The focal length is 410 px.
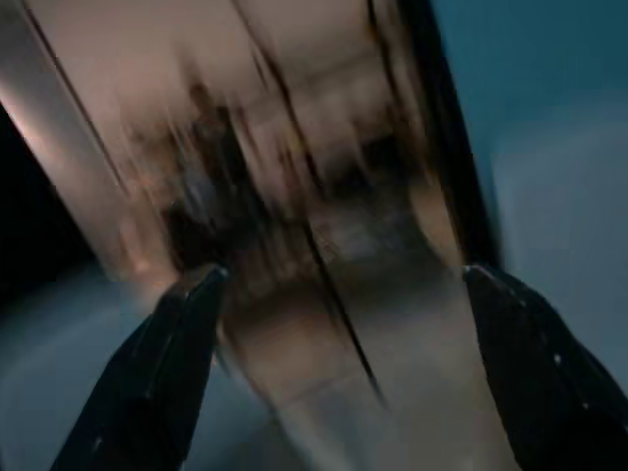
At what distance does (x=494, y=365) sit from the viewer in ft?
0.299

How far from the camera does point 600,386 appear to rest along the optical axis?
0.217ft

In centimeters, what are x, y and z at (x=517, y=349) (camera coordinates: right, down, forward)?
(4.0, 2.3, 8.1)

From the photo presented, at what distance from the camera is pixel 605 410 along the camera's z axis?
0.064m

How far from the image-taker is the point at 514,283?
0.307 feet

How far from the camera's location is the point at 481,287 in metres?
0.101

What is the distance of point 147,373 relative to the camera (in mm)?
68

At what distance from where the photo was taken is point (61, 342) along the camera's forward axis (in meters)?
0.745

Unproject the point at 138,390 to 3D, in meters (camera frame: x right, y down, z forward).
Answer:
(-0.028, 0.025, 0.065)

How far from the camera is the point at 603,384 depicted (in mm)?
66

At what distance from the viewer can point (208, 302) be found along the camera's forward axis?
94mm
